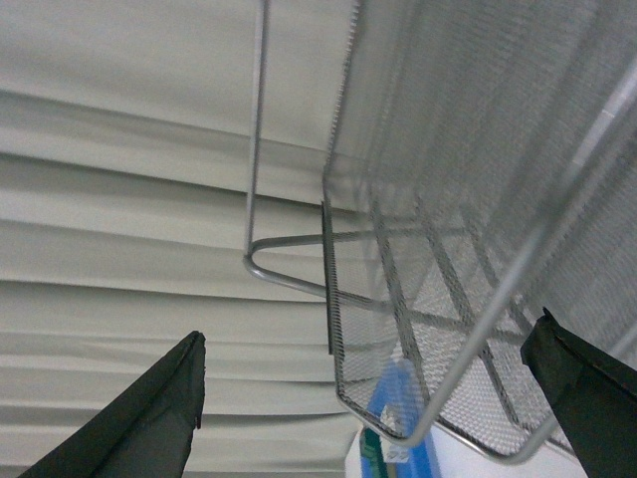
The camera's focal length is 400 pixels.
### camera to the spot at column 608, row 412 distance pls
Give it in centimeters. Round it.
8

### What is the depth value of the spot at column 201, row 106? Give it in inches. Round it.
16

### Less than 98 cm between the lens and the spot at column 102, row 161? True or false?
true

